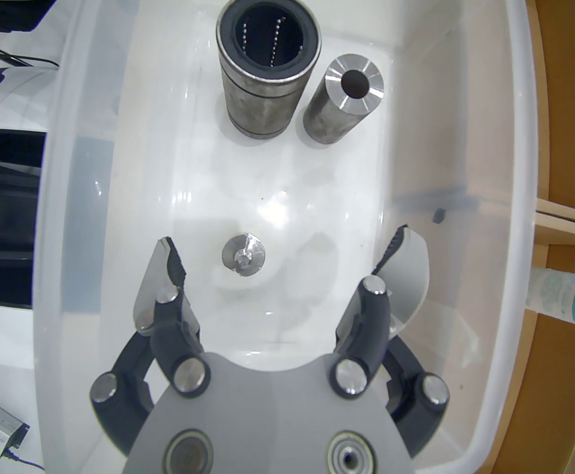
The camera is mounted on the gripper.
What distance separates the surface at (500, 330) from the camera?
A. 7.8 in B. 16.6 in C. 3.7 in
C.

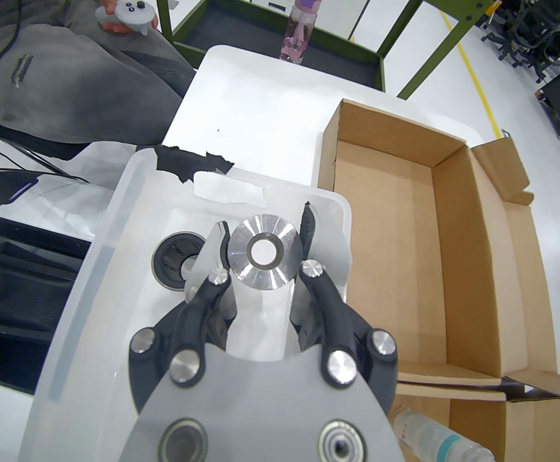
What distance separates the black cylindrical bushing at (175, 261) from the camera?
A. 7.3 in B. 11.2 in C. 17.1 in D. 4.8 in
A.

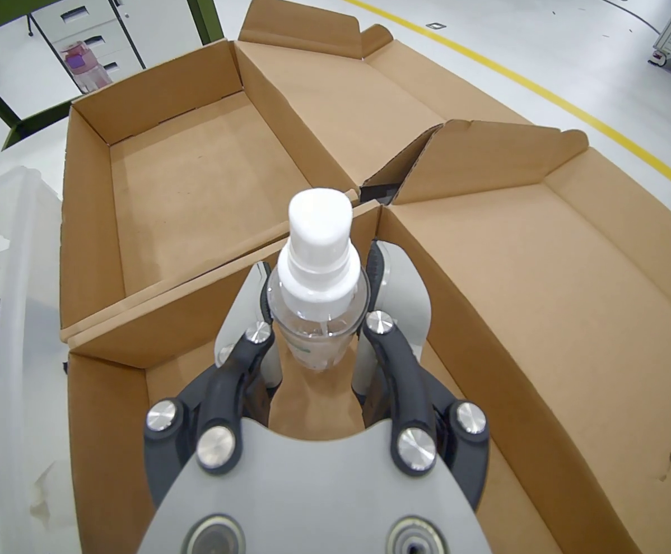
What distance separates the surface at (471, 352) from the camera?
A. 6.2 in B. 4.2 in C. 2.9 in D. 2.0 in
A.

